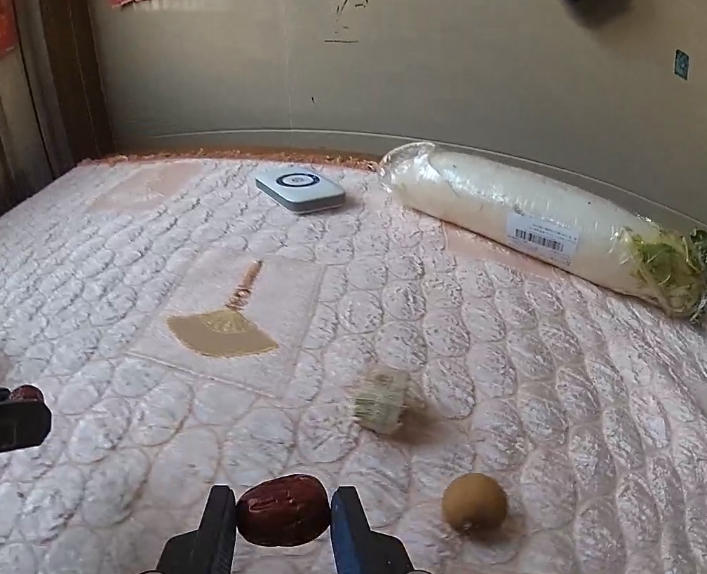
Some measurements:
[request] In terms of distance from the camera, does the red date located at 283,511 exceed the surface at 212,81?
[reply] Nope.
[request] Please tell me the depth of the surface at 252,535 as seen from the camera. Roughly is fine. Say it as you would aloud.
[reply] Ten centimetres.
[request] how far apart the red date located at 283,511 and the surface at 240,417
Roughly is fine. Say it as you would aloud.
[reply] Ten centimetres.
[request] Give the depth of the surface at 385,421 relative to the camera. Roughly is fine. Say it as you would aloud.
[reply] Eighteen centimetres.
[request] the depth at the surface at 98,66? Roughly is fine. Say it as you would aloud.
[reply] Sixty-seven centimetres.
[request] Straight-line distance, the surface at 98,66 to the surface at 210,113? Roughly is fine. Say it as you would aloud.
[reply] Twenty-seven centimetres.
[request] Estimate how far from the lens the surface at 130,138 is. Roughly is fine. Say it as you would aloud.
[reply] Seventy-five centimetres.
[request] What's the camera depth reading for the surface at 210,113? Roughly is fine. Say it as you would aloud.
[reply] Seventy-one centimetres.
